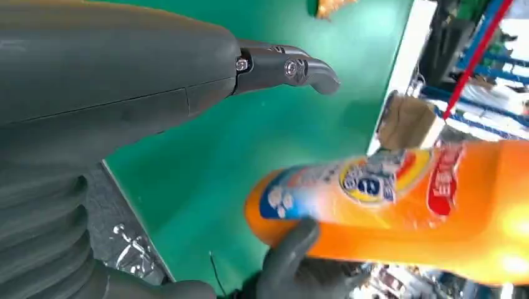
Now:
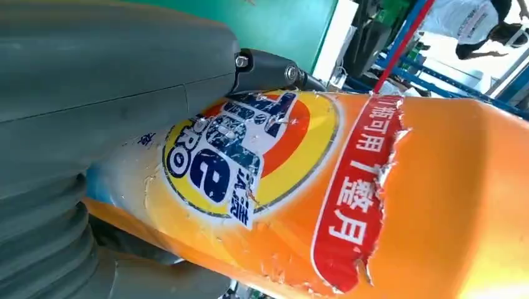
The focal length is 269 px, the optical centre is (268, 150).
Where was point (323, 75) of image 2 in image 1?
[399, 84]
